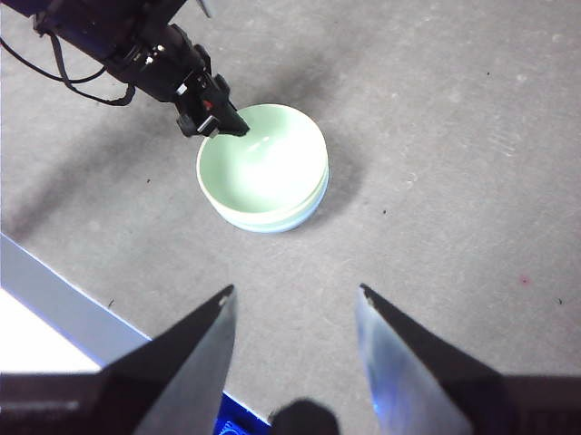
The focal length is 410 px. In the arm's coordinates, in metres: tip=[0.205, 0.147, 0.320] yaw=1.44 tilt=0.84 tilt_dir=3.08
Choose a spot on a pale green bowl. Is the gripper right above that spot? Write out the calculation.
Pale green bowl: pixel (259, 177)
Going straight down, the gripper lands at: (319, 382)
Offset right in the image ≈ -0.066 m
Offset up in the image ≈ 0.220 m
Image right, in the arm's axes = (cos(yaw), sin(yaw)) = (cos(1.44), sin(1.44)) = (0.130, 0.991)
Image up, in the arm's axes = (-sin(yaw), cos(yaw)) = (-0.991, 0.130)
Move = offset right × image right + offset up × image up = -0.066 × (0.130, 0.991) + 0.220 × (-0.991, 0.130) = (-0.227, -0.037) m
Goal = tip + move = (0.205, 0.147) + (-0.227, -0.037) = (-0.022, 0.110) m
Distance to move = √((-0.227)² + (-0.037)²) = 0.230 m
Lined up (within 0.02 m)? 0.230 ≥ 0.02, so no
